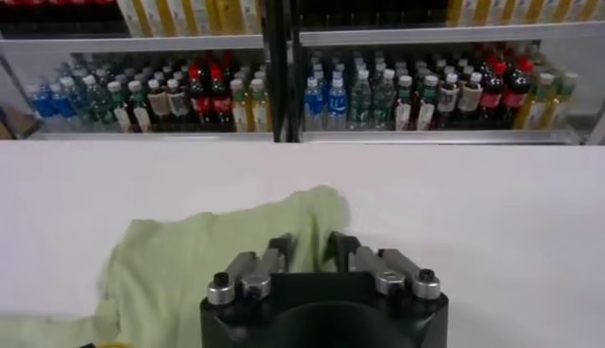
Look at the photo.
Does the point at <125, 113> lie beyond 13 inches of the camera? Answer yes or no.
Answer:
yes
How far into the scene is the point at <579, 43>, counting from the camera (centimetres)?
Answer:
93.0 centimetres
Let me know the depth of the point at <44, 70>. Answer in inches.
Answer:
41.9 inches
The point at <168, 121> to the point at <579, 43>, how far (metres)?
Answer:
1.208 metres
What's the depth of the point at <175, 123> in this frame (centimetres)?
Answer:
82.0 centimetres
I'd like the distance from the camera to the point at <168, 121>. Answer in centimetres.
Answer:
82.1 centimetres
